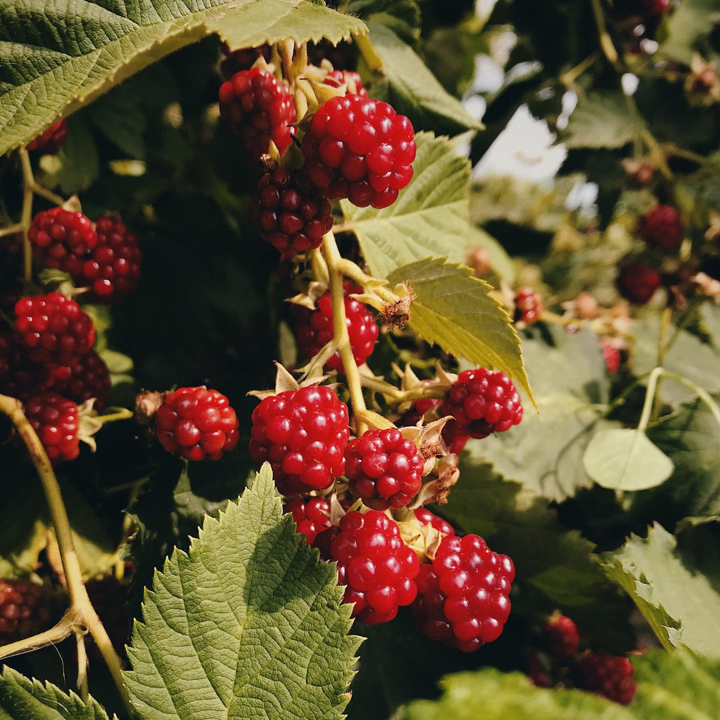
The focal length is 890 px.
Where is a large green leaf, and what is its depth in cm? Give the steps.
Location: (419, 213)
Edge pixels: (370, 271), (465, 160)
Apparent size = √((465 - 370)² + (271 - 160)²) = 146 px
Actual size ≈ 3.3 cm
Depth = focal length × actual size / apparent size = 890 × 3.3 / 146 = 20.1 cm
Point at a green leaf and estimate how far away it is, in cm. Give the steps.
Location: (556, 415)
Edge pixels: (530, 489), (582, 331)
Apparent size = √((582 - 530)² + (489 - 331)²) = 166 px
Actual size ≈ 4.4 cm
Depth = focal length × actual size / apparent size = 890 × 4.4 / 166 = 23.6 cm
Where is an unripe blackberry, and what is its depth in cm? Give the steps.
Location: (360, 151)
Edge pixels: (314, 115), (405, 185)
Apparent size = √((405 - 314)² + (185 - 115)²) = 115 px
Actual size ≈ 2.0 cm
Depth = focal length × actual size / apparent size = 890 × 2.0 / 115 = 15.5 cm
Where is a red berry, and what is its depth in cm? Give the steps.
Location: (464, 593)
Edge pixels: (452, 646), (477, 535)
Apparent size = √((477 - 452)² + (646 - 535)²) = 114 px
Actual size ≈ 2.0 cm
Depth = focal length × actual size / apparent size = 890 × 2.0 / 114 = 15.6 cm
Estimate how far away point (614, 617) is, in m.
0.20
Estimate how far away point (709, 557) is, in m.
0.21
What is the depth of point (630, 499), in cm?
21.2
